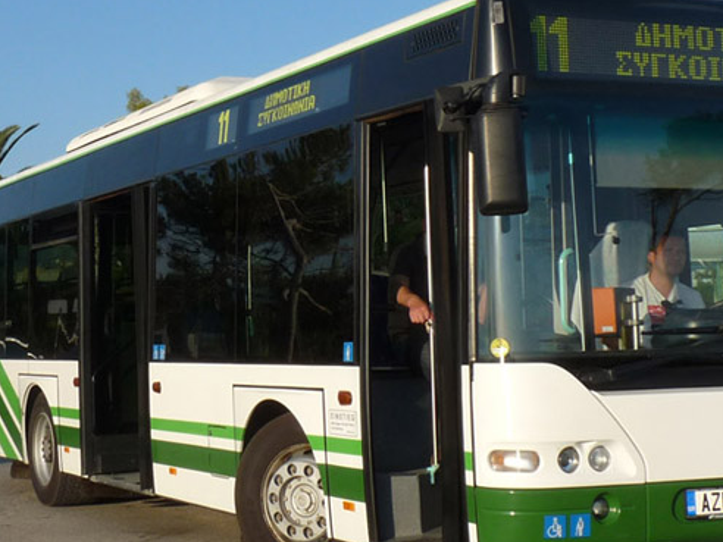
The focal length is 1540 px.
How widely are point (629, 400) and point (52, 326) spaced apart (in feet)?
23.4

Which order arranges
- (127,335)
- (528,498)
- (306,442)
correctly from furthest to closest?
(127,335)
(306,442)
(528,498)

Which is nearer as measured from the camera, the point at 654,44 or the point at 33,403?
the point at 654,44

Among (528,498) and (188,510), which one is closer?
(528,498)

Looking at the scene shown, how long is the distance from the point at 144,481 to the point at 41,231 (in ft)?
10.6

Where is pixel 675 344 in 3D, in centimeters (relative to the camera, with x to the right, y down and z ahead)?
(150, 35, 759)

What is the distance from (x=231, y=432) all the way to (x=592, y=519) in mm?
3239

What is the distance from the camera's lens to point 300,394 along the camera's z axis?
29.9 ft

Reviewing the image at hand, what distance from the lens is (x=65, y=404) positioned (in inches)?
514

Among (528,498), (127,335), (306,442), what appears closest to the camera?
(528,498)

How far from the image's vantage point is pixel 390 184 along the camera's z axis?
8632 millimetres

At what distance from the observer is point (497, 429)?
7312 millimetres

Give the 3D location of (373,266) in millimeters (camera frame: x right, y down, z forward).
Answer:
(65, -25, 8551)

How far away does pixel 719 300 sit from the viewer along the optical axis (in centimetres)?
777

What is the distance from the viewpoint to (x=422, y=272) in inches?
331

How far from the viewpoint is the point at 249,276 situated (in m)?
9.77

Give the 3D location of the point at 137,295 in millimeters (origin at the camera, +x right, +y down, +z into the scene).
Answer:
(-1695, 191, 11558)

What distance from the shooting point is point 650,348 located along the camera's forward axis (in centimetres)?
752

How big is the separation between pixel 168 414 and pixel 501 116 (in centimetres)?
473

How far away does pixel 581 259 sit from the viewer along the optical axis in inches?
293

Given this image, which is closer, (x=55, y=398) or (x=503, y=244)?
(x=503, y=244)

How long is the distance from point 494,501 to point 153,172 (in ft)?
16.4

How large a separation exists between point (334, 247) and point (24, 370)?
6.22 metres
